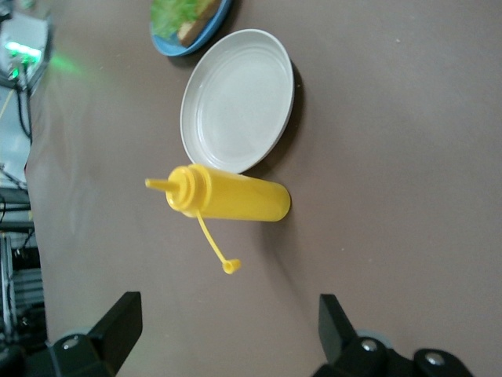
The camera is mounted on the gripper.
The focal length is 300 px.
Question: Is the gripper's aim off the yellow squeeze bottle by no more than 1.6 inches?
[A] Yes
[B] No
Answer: B

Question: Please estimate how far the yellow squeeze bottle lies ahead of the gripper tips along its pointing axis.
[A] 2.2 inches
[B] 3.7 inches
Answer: B

